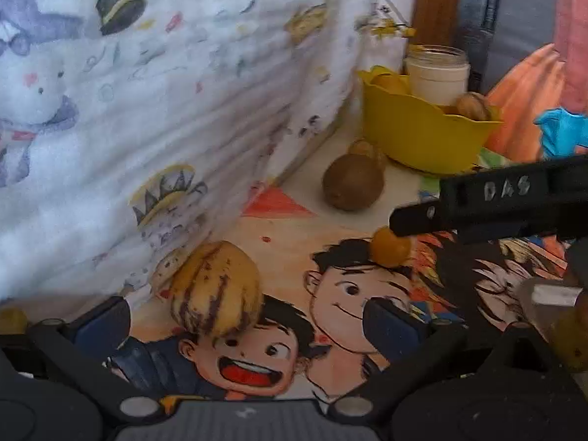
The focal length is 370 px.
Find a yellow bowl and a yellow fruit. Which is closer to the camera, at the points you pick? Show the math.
Yellow bowl: pixel (417, 132), depth ≈ 38.7 cm
Yellow fruit: pixel (217, 295), depth ≈ 17.2 cm
Comparison: 17.2 < 38.7
Closer to the camera: yellow fruit
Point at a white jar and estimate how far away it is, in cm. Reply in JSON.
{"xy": [436, 70], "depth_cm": 36.5}
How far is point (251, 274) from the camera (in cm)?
18.6
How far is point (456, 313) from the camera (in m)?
0.23
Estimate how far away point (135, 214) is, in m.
0.12
